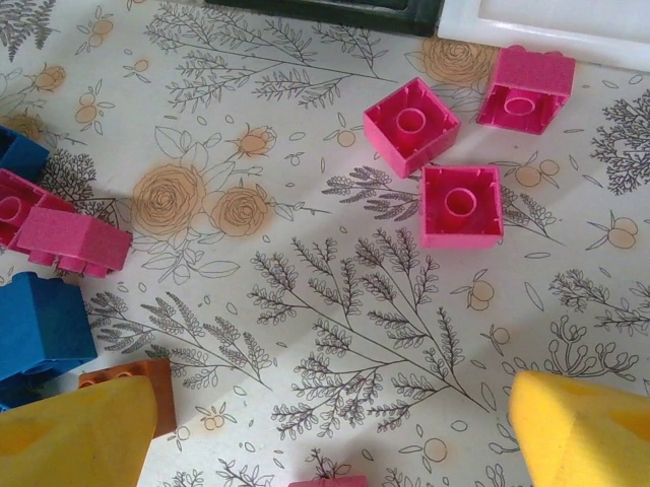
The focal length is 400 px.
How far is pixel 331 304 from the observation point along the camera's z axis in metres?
0.182

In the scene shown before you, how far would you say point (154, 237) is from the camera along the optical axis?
20.1 cm

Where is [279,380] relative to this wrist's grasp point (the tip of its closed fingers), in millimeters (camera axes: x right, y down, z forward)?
(-23, 25, 82)

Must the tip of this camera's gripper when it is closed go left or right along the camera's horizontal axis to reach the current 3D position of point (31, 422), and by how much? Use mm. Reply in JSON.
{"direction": "left", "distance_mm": 55}

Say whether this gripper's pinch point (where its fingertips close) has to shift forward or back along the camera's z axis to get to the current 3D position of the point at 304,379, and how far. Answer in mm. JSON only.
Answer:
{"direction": "forward", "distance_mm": 81}

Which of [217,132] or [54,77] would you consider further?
[54,77]

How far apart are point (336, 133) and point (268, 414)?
0.139 meters

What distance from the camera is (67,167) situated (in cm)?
21.8

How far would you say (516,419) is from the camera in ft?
0.303

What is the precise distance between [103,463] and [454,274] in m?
0.147

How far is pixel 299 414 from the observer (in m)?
0.171

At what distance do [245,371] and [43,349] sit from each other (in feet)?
0.268

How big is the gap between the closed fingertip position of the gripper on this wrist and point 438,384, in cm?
9.1

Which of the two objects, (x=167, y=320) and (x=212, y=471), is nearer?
(x=212, y=471)

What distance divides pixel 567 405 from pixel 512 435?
4.06 inches

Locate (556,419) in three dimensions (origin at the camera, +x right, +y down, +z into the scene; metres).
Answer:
(0.045, 0.035, 0.077)

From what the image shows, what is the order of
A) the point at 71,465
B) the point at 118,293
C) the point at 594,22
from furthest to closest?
the point at 118,293 > the point at 594,22 > the point at 71,465

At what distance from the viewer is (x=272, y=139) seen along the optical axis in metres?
0.208

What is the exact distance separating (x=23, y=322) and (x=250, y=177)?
4.59 inches

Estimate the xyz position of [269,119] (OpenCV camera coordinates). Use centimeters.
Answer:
(-3.1, -6.6, 21.2)

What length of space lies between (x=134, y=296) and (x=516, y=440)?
183 mm

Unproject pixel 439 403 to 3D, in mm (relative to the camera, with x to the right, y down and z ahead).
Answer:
(47, 67, 166)

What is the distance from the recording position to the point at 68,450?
6.5 centimetres

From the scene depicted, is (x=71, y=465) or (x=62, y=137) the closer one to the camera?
(x=71, y=465)

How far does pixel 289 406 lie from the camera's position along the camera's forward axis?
172mm

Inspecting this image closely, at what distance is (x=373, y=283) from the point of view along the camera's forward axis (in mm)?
182

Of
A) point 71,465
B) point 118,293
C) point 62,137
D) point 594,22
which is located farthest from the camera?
point 62,137
